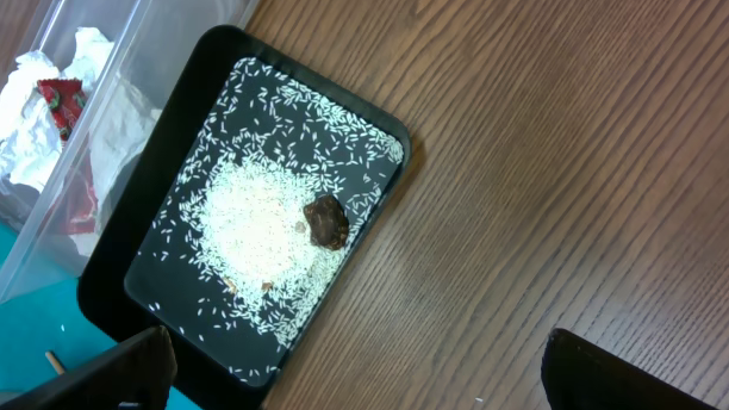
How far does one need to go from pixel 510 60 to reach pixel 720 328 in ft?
0.790

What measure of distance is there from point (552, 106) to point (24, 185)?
47.4 cm

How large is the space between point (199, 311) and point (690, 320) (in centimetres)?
38.6

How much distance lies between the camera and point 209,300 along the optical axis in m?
0.341

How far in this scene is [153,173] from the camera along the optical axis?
0.323 m

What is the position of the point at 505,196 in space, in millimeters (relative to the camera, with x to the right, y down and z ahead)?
(107, -7, 296)

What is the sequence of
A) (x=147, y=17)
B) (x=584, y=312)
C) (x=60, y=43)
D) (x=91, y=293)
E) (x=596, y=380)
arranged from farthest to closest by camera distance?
(x=60, y=43) > (x=91, y=293) > (x=584, y=312) > (x=147, y=17) > (x=596, y=380)

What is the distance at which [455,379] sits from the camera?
0.308 meters

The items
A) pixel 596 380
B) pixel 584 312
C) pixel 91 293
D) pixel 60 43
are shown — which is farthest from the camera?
pixel 60 43

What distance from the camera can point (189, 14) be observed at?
0.304m

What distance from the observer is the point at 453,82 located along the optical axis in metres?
0.300

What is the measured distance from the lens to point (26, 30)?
1.197ft

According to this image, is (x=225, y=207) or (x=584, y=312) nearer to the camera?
(x=584, y=312)

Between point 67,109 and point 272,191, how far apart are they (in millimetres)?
169

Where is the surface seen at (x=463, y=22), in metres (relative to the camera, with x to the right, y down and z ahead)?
(0.076, -0.140, 0.297)

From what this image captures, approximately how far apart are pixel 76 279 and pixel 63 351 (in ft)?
0.244

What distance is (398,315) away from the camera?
0.314 metres

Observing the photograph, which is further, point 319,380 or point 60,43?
point 60,43

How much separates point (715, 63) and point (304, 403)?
0.402 m

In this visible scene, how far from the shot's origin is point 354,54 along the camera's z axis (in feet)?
1.027

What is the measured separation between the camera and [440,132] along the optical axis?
303mm

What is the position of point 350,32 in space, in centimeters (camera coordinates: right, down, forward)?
(-1.1, -14.0, 31.3)

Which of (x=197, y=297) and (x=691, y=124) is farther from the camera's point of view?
(x=197, y=297)
